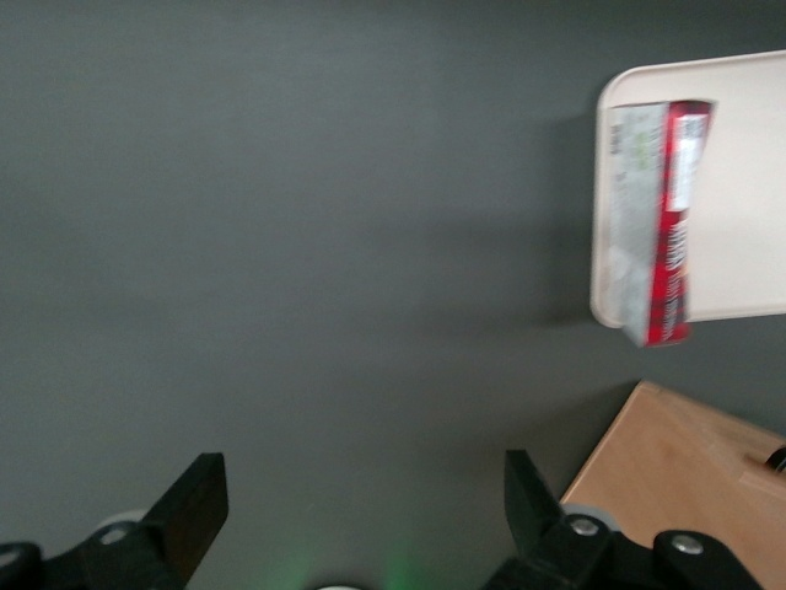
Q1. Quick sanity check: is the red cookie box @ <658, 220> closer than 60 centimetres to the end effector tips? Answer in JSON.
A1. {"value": true}

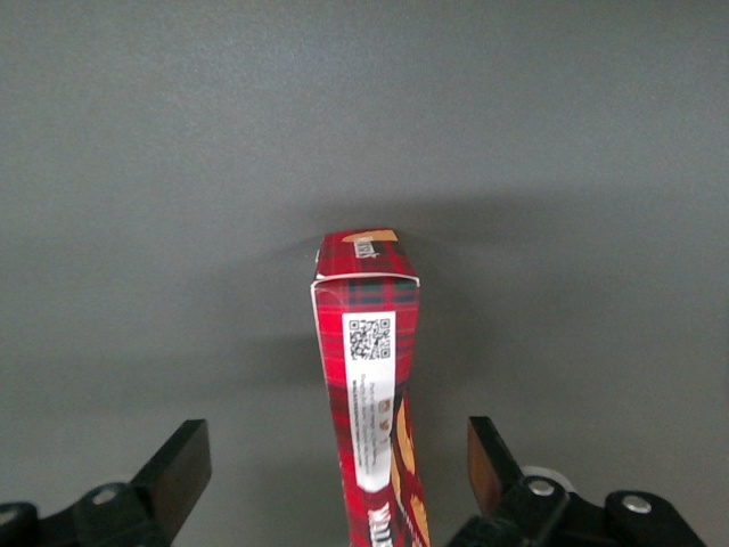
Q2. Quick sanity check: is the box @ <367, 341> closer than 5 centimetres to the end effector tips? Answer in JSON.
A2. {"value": true}

